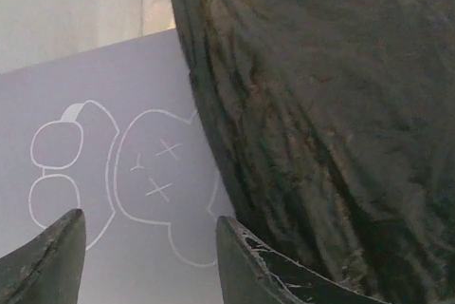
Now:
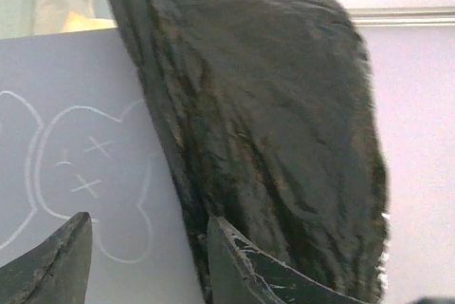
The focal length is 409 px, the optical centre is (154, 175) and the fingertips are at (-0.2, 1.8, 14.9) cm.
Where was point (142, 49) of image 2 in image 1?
[195, 49]
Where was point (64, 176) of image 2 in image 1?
[139, 180]
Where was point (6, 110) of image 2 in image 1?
[89, 119]
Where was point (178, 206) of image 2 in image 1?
[232, 209]
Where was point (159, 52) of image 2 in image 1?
[210, 50]
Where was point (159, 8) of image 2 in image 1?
out of view
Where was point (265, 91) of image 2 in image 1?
[337, 73]
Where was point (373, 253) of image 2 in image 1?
out of view
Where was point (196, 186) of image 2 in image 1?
[247, 188]
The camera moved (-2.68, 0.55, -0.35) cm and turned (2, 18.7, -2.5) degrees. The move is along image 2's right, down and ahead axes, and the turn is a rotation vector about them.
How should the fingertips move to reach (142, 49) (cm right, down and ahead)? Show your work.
In image 1: (195, 49)
Lens distortion: small
Without the rotation = (195, 49) rotated by (-2, -18.7, 2.5) degrees = (65, 61)
Parallax in x = 65 - 142 = -77 px
Pixels from centre = 65 - 154 = -89 px
Depth = (focal length * move right - pixels from centre * move ahead) / parallax = (409 * (-2.68) - (-89) * (-0.35)) / (-77) = (-1096.12 - 31.15) / (-77) = -1127.27 / (-77) = 14.6 cm
Right of the camera = (x - centre x) * depth / focal length = (142 - 154) * 14.6 / 409 = -0.4 cm
Down from the camera = (y - centre y) * depth / focal length = (49 - 175) * 14.6 / 409 = -4.5 cm
From the fingertips = (right, down, depth) - fingertips = (-0.4, -4.5, 14.6) - (-0.2, 1.8, 14.9) = (-0.2, -6.3, -0.3) cm
Would the fingertips close on that exact spot? no
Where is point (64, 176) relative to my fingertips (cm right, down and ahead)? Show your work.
In image 1: (139, 180)
Lens distortion: small
Without the rotation = (139, 180) rotated by (-2, -18.7, 2.5) degrees = (-2, 191)
Parallax in x = -2 - 64 = -66 px
Pixels from centre = -2 - 154 = -156 px
Depth = (focal length * move right - pixels from centre * move ahead) / parallax = (409 * (-2.68) - (-156) * (-0.35)) / (-66) = (-1096.12 - 54.6) / (-66) = -1150.72 / (-66) = 17.4 cm
Right of the camera = (x - centre x) * depth / focal length = (64 - 154) * 17.4 / 409 = -3.8 cm
Down from the camera = (y - centre y) * depth / focal length = (176 - 175) * 17.4 / 409 = 0.0 cm
From the fingertips = (right, down, depth) - fingertips = (-3.8, 0.0, 17.4) - (-0.2, 1.8, 14.9) = (-3.6, -1.8, 2.5) cm
Would the fingertips close on that exact spot? no
